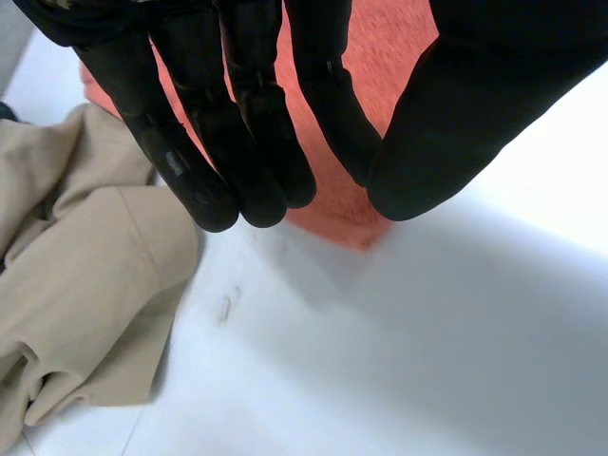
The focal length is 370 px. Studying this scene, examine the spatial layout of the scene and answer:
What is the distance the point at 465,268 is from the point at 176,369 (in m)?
0.18

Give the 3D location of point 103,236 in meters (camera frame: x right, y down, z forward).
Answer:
(-0.120, 0.003, 0.221)

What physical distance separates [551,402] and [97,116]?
1.105 feet

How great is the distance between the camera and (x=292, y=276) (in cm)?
20.6

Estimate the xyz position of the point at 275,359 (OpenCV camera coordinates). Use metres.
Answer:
(-0.016, 0.069, 0.199)

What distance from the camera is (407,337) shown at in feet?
0.54

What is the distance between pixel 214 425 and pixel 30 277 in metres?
0.14

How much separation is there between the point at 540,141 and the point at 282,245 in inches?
5.30

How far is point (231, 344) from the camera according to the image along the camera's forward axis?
216mm

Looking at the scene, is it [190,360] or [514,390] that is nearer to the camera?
[514,390]

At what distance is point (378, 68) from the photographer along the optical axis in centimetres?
21.3

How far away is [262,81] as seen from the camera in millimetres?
130

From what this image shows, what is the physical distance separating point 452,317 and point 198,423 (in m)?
0.15

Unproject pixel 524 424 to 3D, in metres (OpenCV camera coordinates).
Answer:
(0.083, 0.073, 0.140)

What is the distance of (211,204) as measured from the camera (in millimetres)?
114

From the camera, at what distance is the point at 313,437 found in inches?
7.01

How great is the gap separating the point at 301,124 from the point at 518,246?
138mm

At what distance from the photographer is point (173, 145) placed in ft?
0.37

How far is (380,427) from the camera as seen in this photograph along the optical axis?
0.16m

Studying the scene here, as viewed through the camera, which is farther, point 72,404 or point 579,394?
point 72,404

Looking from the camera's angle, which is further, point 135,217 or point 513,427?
point 135,217
